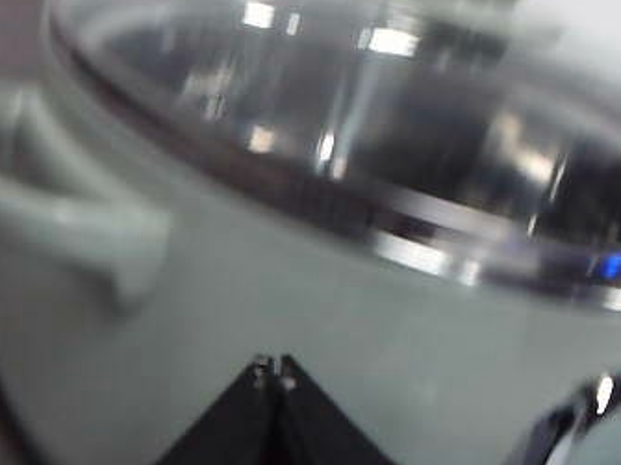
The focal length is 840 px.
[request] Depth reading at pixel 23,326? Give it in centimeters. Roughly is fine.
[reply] 24 centimeters
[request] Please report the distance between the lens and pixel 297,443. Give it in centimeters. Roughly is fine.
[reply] 10 centimeters
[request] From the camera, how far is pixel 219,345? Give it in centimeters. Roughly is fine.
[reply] 19 centimeters
